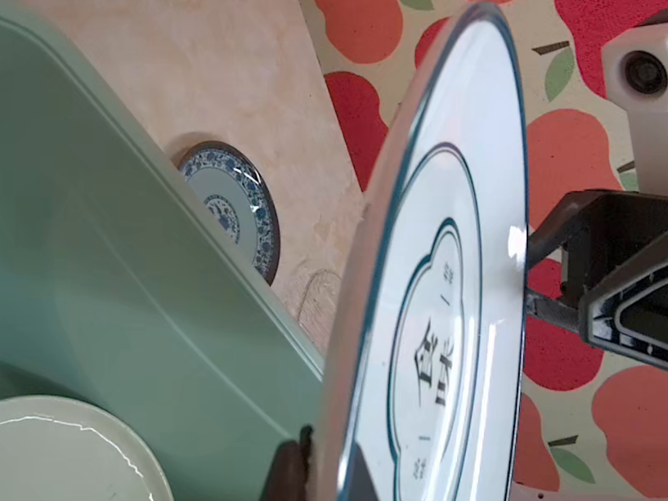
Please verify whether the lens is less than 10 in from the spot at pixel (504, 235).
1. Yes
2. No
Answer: 1.
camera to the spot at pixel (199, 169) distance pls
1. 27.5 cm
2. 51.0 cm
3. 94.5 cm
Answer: 2.
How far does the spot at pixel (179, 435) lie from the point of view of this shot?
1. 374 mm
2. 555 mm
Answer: 1.
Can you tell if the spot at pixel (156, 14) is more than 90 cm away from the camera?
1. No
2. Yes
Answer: 1.
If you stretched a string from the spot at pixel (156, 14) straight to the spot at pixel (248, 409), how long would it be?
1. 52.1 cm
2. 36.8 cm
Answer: 2.
